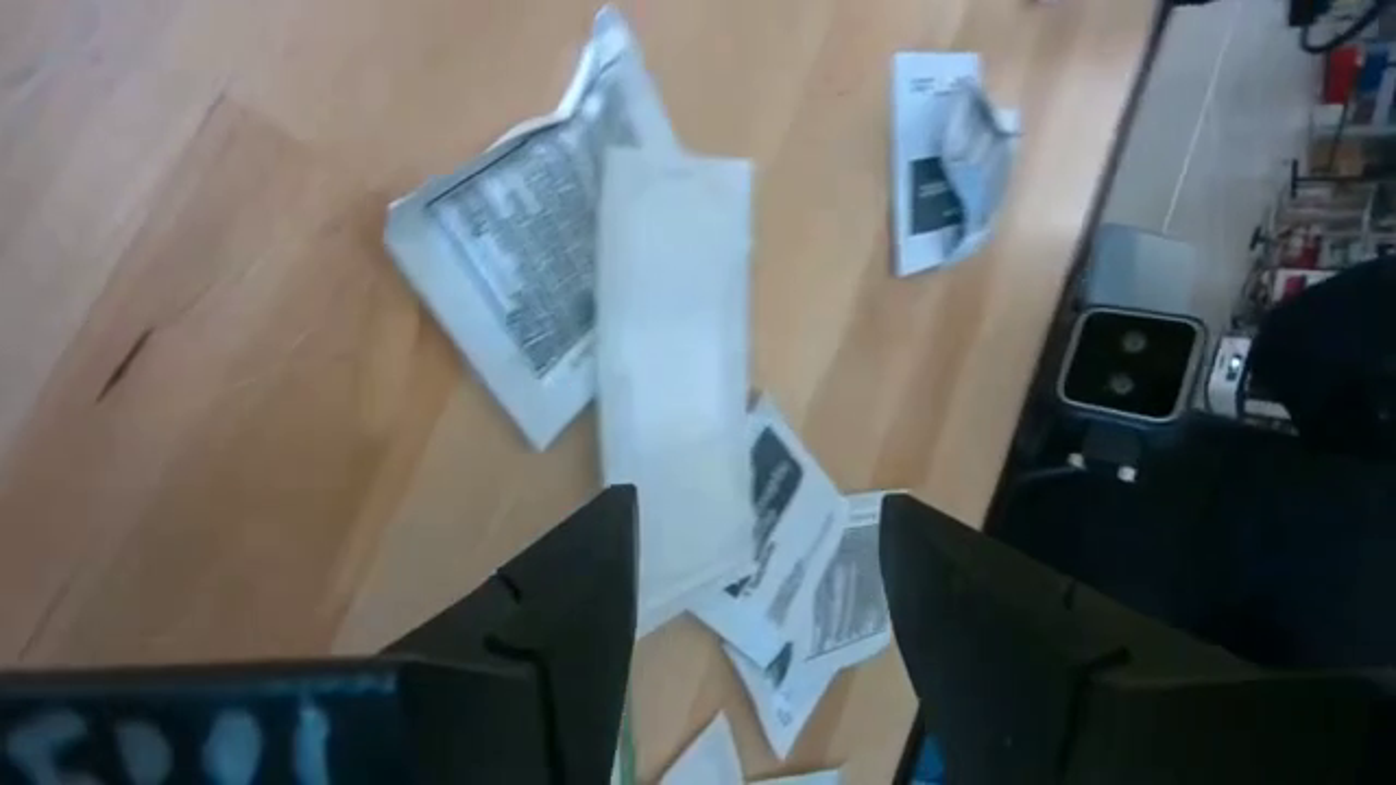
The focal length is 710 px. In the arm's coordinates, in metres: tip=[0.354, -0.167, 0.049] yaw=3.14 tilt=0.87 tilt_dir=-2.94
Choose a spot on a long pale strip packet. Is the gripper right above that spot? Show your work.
Long pale strip packet: at (670, 358)
Going straight down, the gripper lands at: (619, 478)
Gap right in the image ≈ 0.014 m
Gap up in the image ≈ 0.021 m
Image right, in the arm's axes = (cos(yaw), sin(yaw)) = (cos(3.14), sin(3.14)) = (-1.000, 0.002)
Image up, in the arm's axes = (-sin(yaw), cos(yaw)) = (-0.002, -1.000)
Move = gap right · image right + gap up · image up = 0.014 · (-1.000, 0.002) + 0.021 · (-0.002, -1.000) = (-0.014, -0.021) m
Goal = tip + move = (0.354, -0.167) + (-0.014, -0.021) = (0.340, -0.188) m
Length of the move = √((-0.014)² + (-0.021)²) = 0.025 m
Lined up (within 0.02 m)? 0.025 ≥ 0.02, so no
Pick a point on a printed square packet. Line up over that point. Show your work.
Printed square packet: at (507, 260)
Going straight down, the gripper lands at: (619, 478)
Gap right in the image ≈ -0.021 m
Gap up in the image ≈ 0.040 m
Image right, in the arm's axes = (cos(yaw), sin(yaw)) = (cos(3.14), sin(3.14)) = (-1.000, 0.002)
Image up, in the arm's axes = (-sin(yaw), cos(yaw)) = (-0.002, -1.000)
Move = gap right · image right + gap up · image up = -0.021 · (-1.000, 0.002) + 0.040 · (-0.002, -1.000) = (0.021, -0.040) m
Goal = tip + move = (0.354, -0.167) + (0.021, -0.040) = (0.375, -0.207) m
Length of the move = √(0.021² + (-0.040)²) = 0.045 m
Lined up before moving (within 0.02 m)? 0.045 ≥ 0.02, so no
